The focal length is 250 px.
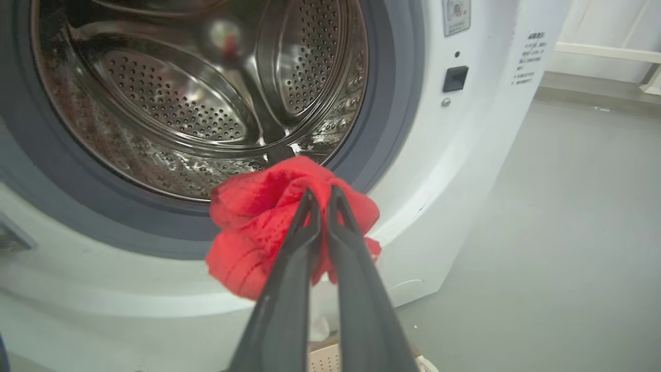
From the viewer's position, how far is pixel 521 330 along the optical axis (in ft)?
1.582

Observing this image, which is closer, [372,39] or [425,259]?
[372,39]

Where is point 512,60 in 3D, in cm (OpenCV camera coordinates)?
(16.5, -10.4, 22.1)

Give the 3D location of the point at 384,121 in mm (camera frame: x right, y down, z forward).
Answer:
(56, -55, 251)

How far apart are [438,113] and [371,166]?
0.280ft

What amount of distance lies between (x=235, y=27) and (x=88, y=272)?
0.455 m

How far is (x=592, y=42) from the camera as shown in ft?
4.280

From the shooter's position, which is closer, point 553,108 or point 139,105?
point 139,105

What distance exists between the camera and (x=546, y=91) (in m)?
1.317

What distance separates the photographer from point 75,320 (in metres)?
0.252

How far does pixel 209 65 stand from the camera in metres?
0.507

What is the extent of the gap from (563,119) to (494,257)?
0.930 m

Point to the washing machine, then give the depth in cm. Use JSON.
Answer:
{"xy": [454, 155], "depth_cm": 29.0}

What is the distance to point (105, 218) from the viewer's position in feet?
0.720

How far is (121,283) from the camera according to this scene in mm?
266

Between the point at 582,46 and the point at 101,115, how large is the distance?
212.9 cm

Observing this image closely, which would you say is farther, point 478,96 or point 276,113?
point 276,113

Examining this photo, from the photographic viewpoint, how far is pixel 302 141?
0.626 metres
